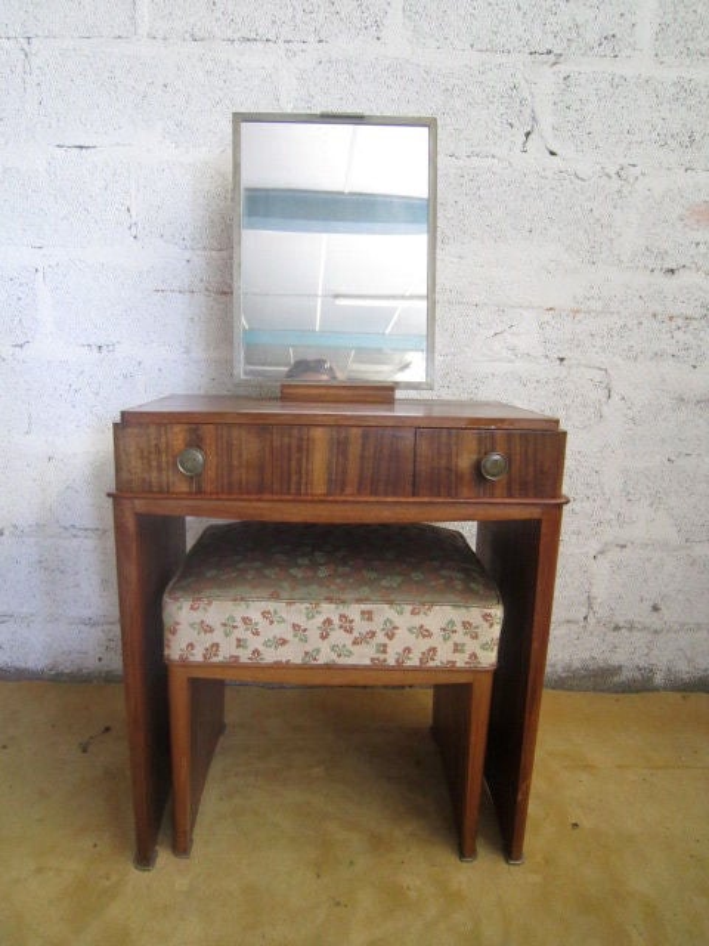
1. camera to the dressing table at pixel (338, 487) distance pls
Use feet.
Approx. 3.7 feet.
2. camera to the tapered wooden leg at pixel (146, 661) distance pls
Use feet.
Approx. 4.1 feet.
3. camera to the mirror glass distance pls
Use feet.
Approx. 4.8 feet.
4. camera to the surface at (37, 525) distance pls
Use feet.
Approx. 5.6 feet.
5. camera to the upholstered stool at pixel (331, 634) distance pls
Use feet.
Approx. 3.9 feet.
